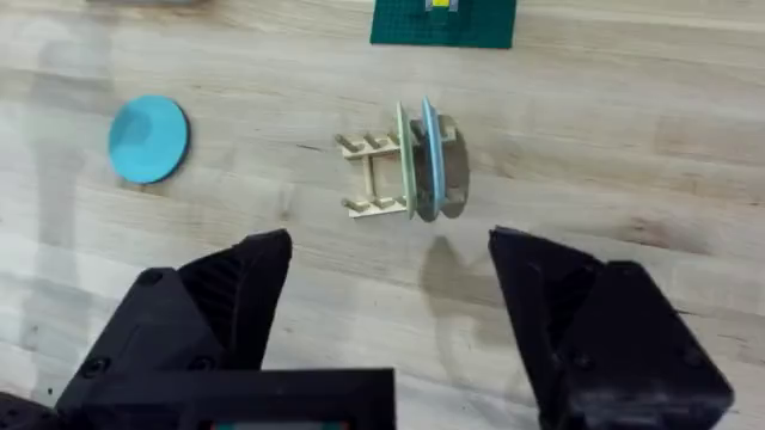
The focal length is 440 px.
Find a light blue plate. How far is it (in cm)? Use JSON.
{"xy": [150, 126], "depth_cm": 55.9}
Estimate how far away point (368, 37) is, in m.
0.513
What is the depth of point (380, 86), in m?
0.504
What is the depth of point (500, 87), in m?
0.474
